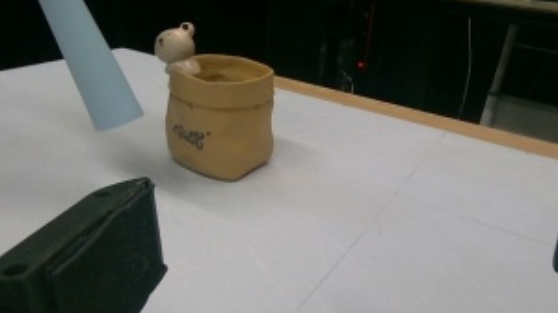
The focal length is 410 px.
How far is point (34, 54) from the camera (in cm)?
112.6
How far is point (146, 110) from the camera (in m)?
0.422
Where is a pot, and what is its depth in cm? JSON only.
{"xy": [218, 114], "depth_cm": 28.0}
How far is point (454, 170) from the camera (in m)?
0.351
